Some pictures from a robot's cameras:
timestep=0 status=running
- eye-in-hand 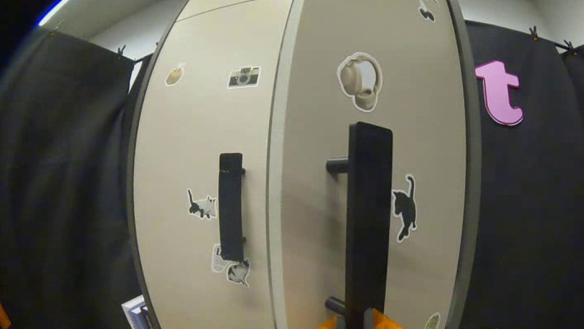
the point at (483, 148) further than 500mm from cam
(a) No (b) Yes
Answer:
b
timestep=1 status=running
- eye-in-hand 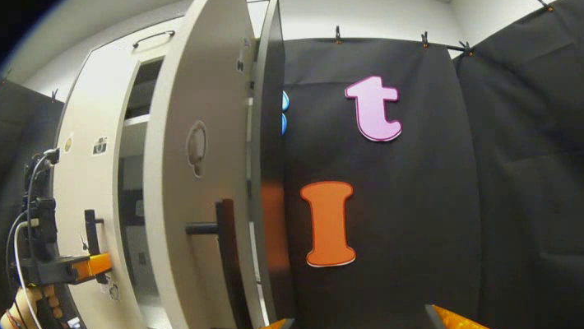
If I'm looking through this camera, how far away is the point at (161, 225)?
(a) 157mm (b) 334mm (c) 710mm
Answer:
a
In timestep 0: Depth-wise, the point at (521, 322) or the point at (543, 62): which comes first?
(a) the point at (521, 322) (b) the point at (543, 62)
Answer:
a
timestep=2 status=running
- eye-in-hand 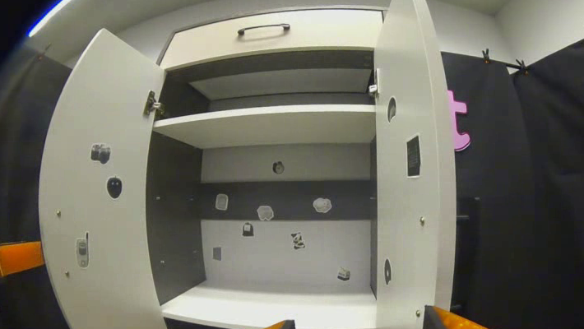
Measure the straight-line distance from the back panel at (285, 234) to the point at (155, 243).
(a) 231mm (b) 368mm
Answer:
b
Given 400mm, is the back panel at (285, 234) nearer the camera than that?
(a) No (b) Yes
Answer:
a
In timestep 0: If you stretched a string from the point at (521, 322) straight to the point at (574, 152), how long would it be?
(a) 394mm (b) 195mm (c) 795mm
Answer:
c
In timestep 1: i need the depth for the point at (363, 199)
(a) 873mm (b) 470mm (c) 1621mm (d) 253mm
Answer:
a
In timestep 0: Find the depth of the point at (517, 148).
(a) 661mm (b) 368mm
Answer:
a
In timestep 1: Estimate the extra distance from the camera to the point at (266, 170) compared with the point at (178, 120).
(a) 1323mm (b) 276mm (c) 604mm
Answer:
b
